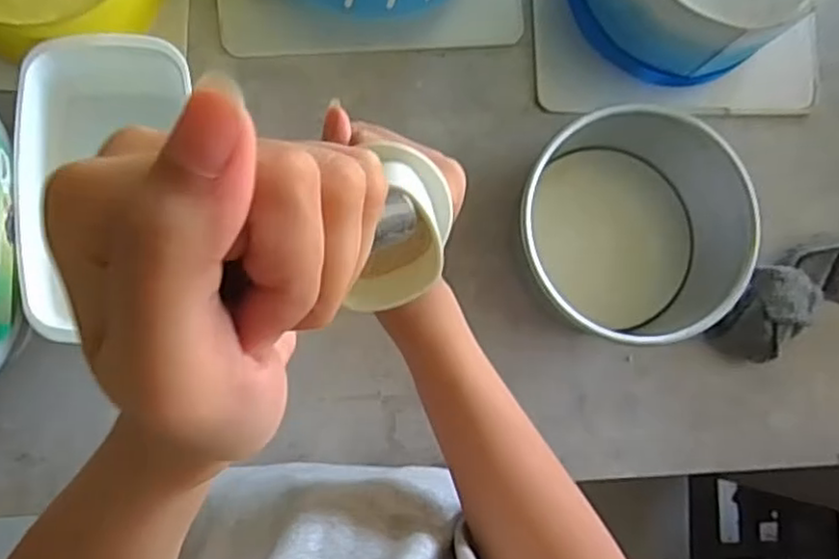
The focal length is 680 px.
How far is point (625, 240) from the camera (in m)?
0.533
